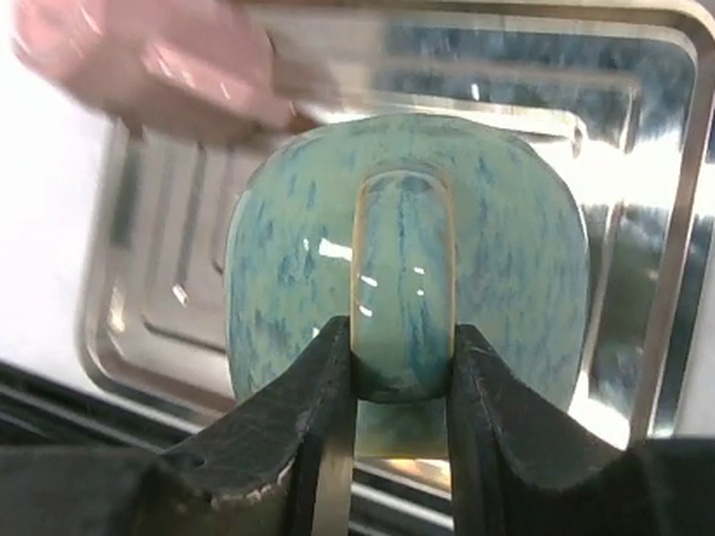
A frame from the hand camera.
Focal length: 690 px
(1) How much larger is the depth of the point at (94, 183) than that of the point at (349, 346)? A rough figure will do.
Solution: I'd say 0.32 m.
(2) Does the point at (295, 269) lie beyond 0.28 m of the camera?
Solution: no
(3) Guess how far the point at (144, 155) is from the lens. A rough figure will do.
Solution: I'd estimate 0.43 m.
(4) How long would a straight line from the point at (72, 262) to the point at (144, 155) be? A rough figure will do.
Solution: Roughly 0.09 m in a straight line.
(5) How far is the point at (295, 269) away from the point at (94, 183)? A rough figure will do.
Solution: Around 0.34 m, point to point.
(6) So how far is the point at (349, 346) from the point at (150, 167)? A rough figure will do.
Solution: roughly 0.33 m
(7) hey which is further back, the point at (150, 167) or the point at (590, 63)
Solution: The point at (150, 167).
